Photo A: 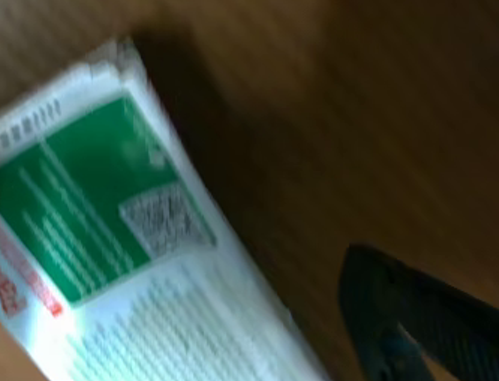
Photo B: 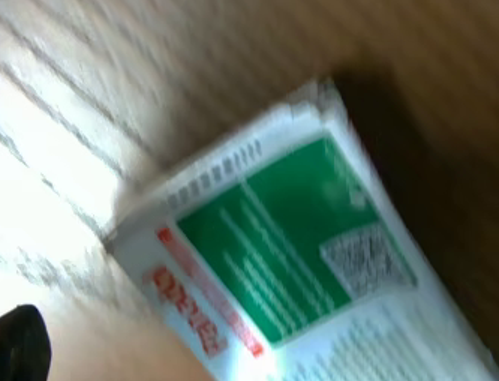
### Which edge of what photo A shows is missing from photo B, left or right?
right

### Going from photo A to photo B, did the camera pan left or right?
left

